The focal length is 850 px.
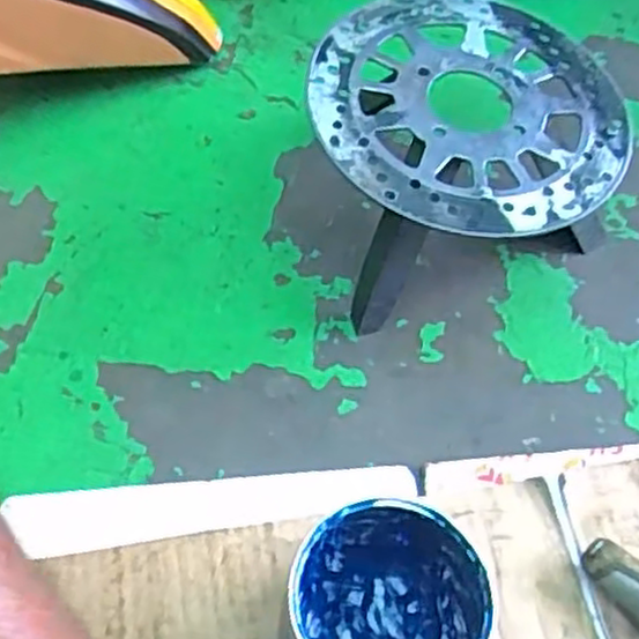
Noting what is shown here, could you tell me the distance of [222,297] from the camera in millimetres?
620

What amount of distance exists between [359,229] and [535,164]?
161 millimetres

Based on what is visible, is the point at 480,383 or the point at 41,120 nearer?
the point at 480,383

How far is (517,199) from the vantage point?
1.725 feet

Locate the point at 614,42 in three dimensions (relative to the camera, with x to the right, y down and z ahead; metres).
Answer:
(0.281, -0.264, 0.815)

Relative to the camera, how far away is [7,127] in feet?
2.281

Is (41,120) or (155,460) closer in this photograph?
(155,460)

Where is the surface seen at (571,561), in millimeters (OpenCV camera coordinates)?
(156, 150, 535)

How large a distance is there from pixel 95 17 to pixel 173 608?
0.431 meters

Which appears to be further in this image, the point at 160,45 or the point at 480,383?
the point at 160,45

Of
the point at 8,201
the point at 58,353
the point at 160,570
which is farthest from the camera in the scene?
the point at 8,201

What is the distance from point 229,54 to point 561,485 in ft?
1.488

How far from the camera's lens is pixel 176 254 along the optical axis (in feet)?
2.109

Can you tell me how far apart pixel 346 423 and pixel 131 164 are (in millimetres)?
278

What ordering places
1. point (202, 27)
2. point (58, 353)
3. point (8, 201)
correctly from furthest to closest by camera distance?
point (202, 27), point (8, 201), point (58, 353)

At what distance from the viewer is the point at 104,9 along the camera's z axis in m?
0.645

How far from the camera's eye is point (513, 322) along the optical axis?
63.2 centimetres

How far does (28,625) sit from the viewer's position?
0.313 meters

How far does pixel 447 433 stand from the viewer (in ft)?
1.893

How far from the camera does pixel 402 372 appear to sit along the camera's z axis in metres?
0.603

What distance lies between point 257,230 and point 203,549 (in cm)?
25.2

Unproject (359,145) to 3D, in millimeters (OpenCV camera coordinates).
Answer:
(25, -110, 536)

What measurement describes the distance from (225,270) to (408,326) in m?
0.142
